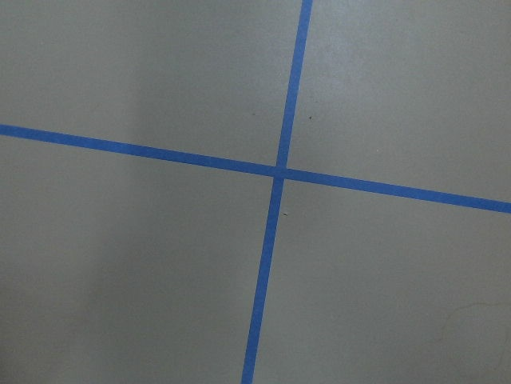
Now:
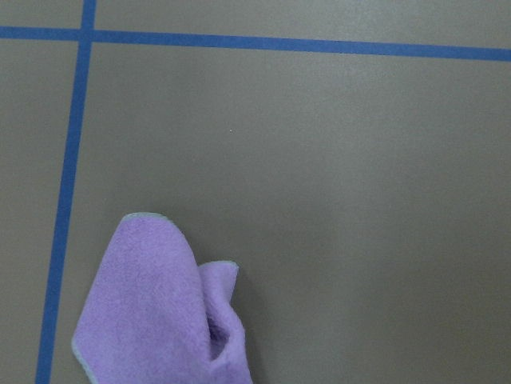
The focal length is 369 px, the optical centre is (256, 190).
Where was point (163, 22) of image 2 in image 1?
out of view
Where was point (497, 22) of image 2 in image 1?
[208, 131]
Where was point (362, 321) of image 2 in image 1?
[56, 359]
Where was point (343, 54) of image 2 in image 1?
[77, 146]
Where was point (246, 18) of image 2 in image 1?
[4, 107]
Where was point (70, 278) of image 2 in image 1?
out of view
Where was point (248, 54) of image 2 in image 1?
[1, 139]
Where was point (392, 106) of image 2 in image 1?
[108, 194]
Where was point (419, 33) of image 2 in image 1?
[142, 134]
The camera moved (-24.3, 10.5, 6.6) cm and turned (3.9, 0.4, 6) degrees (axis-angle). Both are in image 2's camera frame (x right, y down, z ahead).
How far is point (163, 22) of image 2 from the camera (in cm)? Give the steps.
Match in image 1: out of view, so can't triangulate
Depth ≈ 28.7 cm
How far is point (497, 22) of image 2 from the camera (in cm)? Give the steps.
Match in image 1: (208, 131)
Lens distortion: small
Without the rotation = (208, 131) rotated by (-3.9, -0.4, -6) degrees = (201, 162)
Shift in x = 201 - 497 = -296 px
Pixels from centre = 201 - 256 = -55 px
Depth = (focal length · move right - pixels from centre · move ahead) / shift = (369 · (-24.3) - (-55) · 6.6) / (-296) = (-8966.7 - (-363)) / (-296) = -8603.7 / (-296) = 29.1 cm
